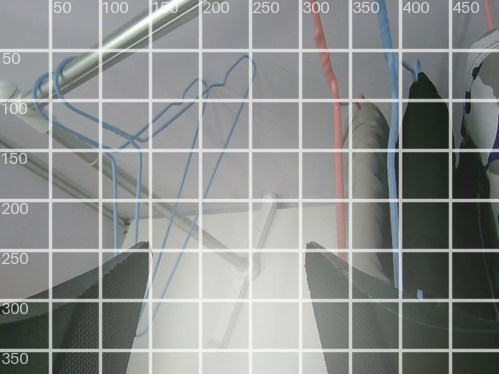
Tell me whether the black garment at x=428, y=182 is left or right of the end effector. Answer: Right
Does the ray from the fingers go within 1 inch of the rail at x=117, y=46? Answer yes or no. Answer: No
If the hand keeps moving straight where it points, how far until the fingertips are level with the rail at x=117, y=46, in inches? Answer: 6.7 inches
